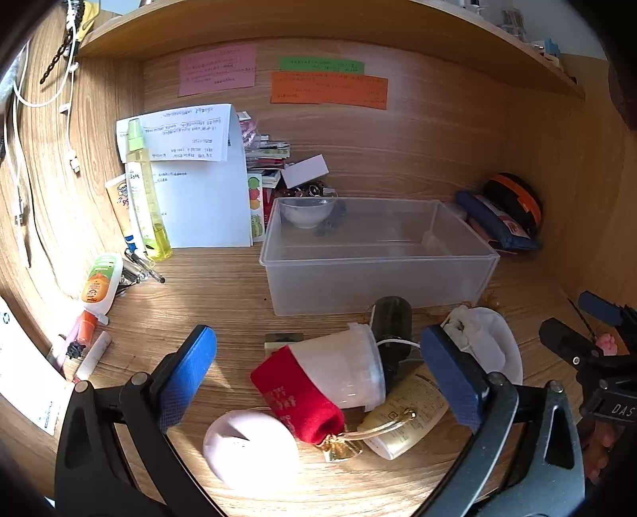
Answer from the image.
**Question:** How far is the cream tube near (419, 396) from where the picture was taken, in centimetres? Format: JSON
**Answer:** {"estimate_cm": 14.7}

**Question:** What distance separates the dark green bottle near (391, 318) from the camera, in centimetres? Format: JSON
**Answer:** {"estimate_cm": 20.3}

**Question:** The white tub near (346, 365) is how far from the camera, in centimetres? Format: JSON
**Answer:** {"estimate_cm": 13.9}

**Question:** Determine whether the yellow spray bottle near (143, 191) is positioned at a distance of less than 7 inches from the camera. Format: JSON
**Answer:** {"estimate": false}

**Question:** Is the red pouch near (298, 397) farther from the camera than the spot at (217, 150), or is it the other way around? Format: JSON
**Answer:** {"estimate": "spot at (217, 150)"}

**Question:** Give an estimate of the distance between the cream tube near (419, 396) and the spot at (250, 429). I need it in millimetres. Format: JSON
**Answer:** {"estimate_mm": 119}

